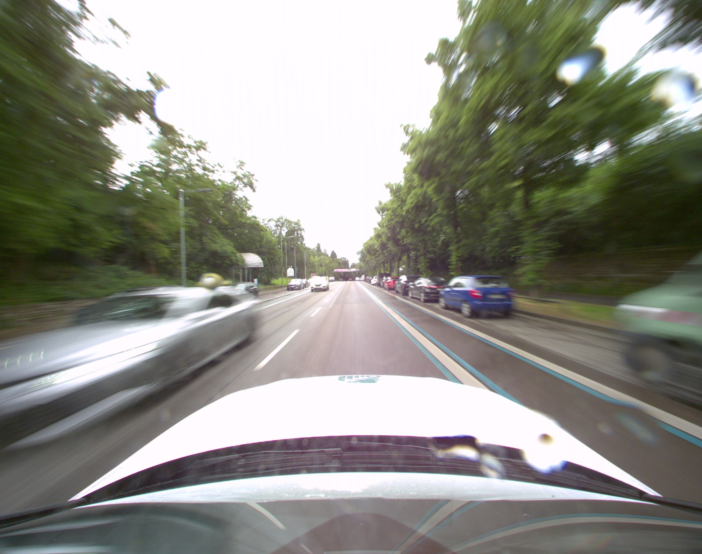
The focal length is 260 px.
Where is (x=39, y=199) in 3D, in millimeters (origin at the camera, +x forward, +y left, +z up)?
(6909, 8331, 1973)

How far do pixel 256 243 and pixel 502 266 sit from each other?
28.8 metres

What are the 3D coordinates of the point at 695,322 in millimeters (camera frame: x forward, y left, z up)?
(2913, -3768, -516)

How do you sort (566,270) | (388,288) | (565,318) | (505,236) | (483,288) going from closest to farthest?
(565,318), (483,288), (566,270), (505,236), (388,288)

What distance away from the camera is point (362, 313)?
1076cm

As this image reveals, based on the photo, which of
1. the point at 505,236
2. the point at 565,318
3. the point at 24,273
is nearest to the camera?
the point at 565,318

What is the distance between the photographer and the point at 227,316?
5.18 meters

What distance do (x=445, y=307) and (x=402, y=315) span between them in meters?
2.90

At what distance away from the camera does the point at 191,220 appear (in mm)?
22262

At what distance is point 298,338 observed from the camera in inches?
259

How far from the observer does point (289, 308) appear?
13.5 meters

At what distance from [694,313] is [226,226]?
3709cm

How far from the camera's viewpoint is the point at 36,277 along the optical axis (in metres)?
12.5

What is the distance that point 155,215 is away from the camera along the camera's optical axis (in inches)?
548

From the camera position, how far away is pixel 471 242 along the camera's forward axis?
27681 millimetres

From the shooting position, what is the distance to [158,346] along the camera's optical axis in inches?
144

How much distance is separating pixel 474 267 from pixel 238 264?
2408 centimetres

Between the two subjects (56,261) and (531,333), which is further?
(56,261)

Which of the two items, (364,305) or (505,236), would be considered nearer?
(364,305)

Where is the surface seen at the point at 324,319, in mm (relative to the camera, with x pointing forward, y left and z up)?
(9517, 1131, -1580)

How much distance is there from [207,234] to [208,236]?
3.60 m

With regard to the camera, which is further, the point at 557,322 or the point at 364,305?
the point at 364,305

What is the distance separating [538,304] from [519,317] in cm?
139
